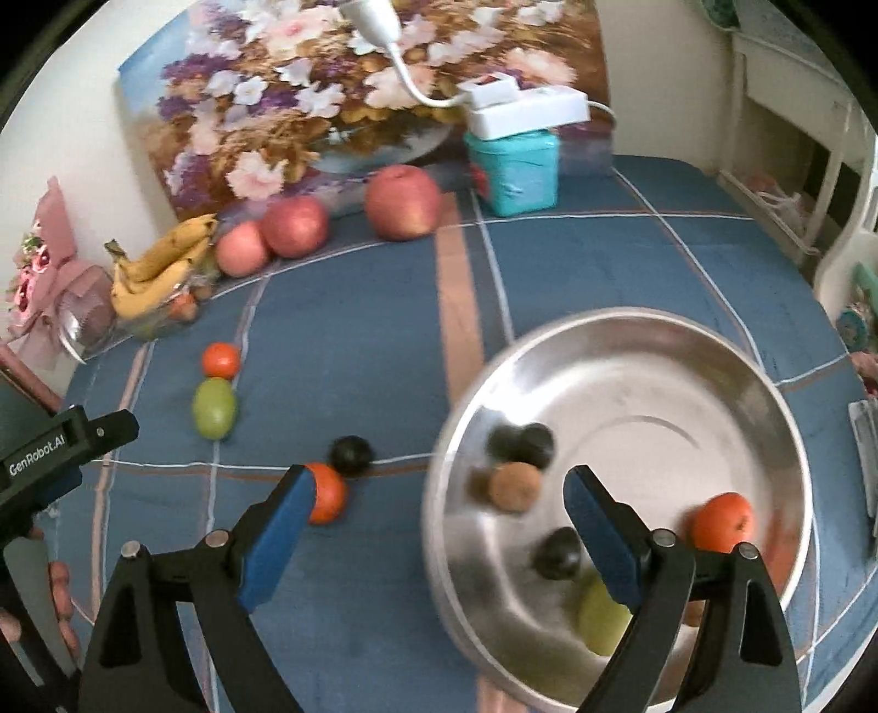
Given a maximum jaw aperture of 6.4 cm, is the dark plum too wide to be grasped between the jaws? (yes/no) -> No.
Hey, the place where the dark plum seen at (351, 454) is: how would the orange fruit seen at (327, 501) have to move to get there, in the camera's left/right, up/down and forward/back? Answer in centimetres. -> 1.1 to the right, 2.4 up and 1.5 forward
